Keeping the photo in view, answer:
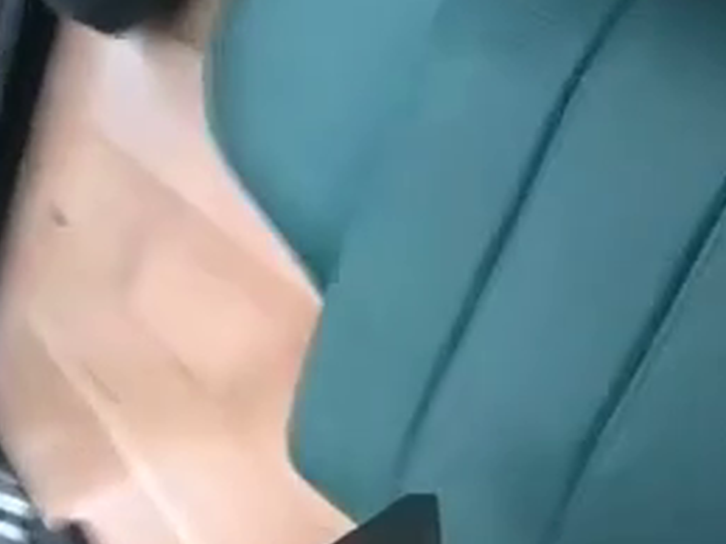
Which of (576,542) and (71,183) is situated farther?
(71,183)

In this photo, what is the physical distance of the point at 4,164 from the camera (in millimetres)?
459

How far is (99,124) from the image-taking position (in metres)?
0.397

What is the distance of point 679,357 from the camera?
96 mm

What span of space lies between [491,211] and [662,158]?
0.083ft

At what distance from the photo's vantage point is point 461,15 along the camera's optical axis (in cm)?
12.5

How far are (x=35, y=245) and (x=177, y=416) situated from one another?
0.162 metres

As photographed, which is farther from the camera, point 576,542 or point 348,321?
point 348,321

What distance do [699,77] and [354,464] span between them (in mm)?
72

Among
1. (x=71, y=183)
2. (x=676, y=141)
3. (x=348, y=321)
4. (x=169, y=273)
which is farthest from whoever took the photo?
(x=71, y=183)

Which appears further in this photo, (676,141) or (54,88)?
(54,88)

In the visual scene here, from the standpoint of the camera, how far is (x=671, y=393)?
96mm

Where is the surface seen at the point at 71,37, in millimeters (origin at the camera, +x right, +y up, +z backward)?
(-120, 98, -434)

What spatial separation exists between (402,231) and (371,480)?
36 millimetres

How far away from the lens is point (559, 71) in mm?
112

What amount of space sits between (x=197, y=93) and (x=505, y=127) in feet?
0.744

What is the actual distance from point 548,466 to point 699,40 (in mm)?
53

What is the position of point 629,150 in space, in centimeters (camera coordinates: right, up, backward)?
(3.1, 1.4, -10.4)

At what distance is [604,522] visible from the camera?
100 millimetres

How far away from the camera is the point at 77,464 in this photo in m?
0.369

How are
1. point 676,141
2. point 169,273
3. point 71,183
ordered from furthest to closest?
point 71,183 → point 169,273 → point 676,141

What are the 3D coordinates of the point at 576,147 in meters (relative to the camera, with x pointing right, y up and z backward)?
(0.026, 0.015, -0.109)

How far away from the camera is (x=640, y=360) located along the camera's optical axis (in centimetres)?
10.0
